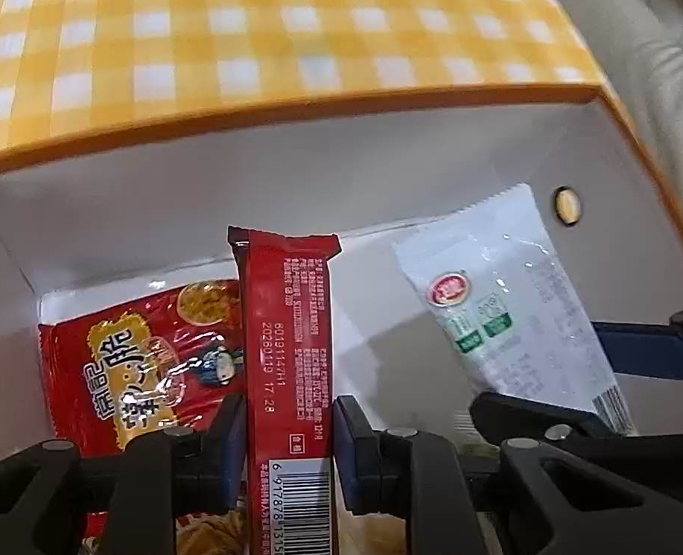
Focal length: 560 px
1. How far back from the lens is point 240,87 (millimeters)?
350 millimeters
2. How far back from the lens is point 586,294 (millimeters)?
303 millimeters
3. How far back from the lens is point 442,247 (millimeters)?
187 millimeters
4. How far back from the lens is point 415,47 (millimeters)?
407 millimeters
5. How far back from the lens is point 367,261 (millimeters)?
310 millimeters
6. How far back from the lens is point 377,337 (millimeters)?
292 millimeters
